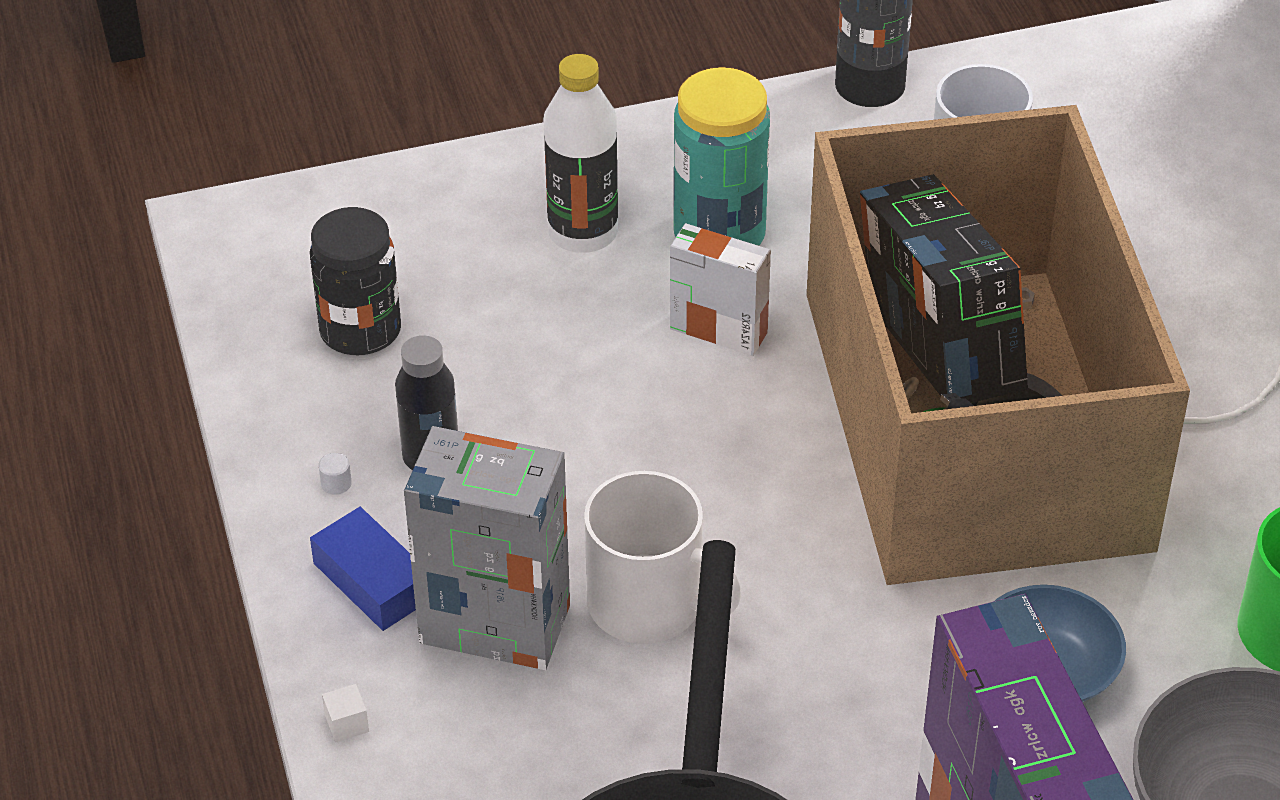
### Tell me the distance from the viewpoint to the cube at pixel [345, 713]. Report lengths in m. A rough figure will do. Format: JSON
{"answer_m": 1.9}

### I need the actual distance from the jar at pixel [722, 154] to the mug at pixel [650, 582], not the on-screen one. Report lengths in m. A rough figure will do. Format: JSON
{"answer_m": 0.4}

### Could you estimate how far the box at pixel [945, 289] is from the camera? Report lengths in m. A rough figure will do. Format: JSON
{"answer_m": 1.9}

